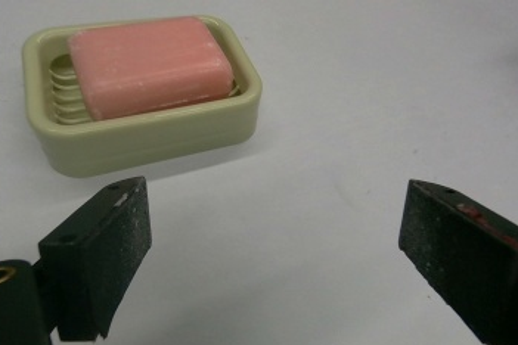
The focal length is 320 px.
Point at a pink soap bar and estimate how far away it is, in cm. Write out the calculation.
Location: (152, 65)
Edge pixels: (79, 77), (221, 52)
Size in the image = √((221 − 79)² + (77 − 52)²) = 144 px
Physical size ≈ 7.3 cm
Depth = focal length × physical size / size in the image = 320 × 7.3 / 144 = 16.2 cm
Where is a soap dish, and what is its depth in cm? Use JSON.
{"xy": [92, 148], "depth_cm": 15.7}
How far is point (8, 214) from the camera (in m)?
0.15
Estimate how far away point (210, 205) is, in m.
0.17
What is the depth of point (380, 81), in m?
0.26
